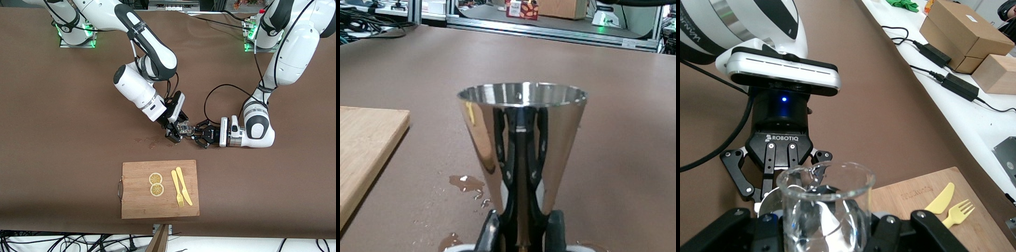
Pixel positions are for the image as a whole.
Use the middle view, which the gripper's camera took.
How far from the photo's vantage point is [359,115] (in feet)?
1.356

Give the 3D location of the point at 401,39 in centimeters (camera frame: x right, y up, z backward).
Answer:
(-30.5, 25.2, -106.3)

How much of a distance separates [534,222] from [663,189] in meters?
0.266

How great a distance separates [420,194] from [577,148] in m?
0.194

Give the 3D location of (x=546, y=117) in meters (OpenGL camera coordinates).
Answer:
(0.012, 0.003, -0.112)

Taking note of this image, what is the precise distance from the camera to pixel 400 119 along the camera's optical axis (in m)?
0.413

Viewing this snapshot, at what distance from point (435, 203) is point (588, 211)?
0.125 metres

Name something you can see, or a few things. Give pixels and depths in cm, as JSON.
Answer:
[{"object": "jigger", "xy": [522, 136], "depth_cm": 11.2}]

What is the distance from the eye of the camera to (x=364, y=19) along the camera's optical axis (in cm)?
116.4

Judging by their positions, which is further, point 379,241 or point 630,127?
point 630,127

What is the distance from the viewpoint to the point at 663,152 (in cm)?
43.5

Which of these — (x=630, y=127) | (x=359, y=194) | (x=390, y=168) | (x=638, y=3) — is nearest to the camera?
(x=359, y=194)

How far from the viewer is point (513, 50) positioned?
1.092 meters

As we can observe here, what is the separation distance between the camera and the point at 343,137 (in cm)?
35.6

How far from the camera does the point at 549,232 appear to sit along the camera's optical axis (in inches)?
5.60

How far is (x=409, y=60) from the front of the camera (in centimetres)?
80.2

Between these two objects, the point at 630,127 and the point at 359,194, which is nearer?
the point at 359,194

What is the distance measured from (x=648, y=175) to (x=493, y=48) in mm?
778
